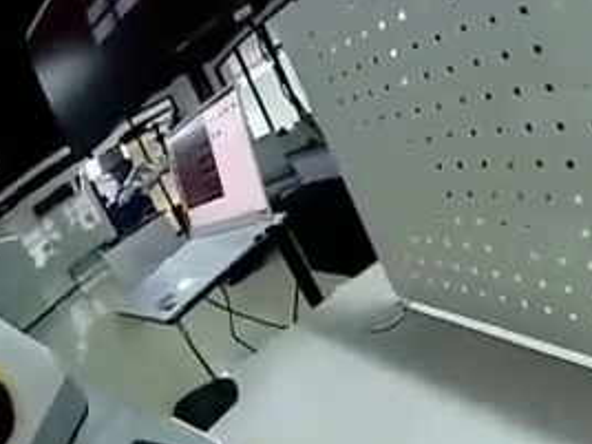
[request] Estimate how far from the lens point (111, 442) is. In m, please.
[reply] 0.15
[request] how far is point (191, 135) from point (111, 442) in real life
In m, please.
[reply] 0.83
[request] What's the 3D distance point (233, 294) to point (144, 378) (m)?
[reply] 0.96
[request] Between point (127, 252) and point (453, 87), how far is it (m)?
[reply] 4.19
